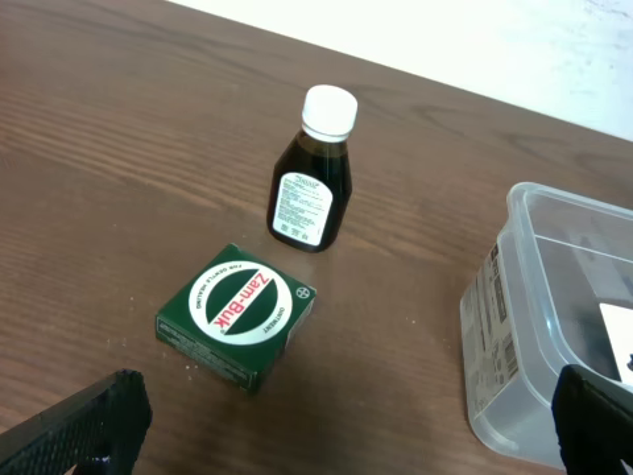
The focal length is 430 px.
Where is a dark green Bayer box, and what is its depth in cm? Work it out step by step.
Position in the image: (230, 321)
Endpoints: (203, 364), (263, 262)
Apparent size = sqrt((263 - 203)^2 + (364 - 262)^2) = 118 px
Physical size ≈ 6.6 cm
Depth = focal length * physical size / apparent size = 430 * 6.6 / 118 = 24.1 cm
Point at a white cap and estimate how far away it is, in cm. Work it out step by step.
Position in the image: (330, 110)
Endpoints: (323, 141), (334, 86)
Apparent size = sqrt((334 - 323)^2 + (141 - 86)^2) = 56 px
Physical size ≈ 3.4 cm
Depth = focal length * physical size / apparent size = 430 * 3.4 / 56 = 26.1 cm
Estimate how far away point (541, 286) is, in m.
0.19
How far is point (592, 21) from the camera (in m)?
0.51
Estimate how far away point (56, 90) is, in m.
0.37
